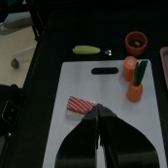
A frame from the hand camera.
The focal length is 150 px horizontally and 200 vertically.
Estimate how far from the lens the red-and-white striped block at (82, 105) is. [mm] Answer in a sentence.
Relative to the camera, the red-and-white striped block at (82, 105) sits at a depth of 375 mm.
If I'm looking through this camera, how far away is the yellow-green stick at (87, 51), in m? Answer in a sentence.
The yellow-green stick at (87, 51) lies at roughly 0.504 m from the camera.
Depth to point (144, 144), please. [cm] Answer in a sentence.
The distance from the camera to point (144, 144) is 7.6 cm.
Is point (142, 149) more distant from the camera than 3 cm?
yep
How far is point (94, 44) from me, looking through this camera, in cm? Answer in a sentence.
The estimated depth of point (94, 44) from the camera is 53.6 cm.
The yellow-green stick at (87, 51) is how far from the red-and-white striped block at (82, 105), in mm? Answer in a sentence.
In the real scene, the red-and-white striped block at (82, 105) and the yellow-green stick at (87, 51) are separated by 177 mm, point to point.
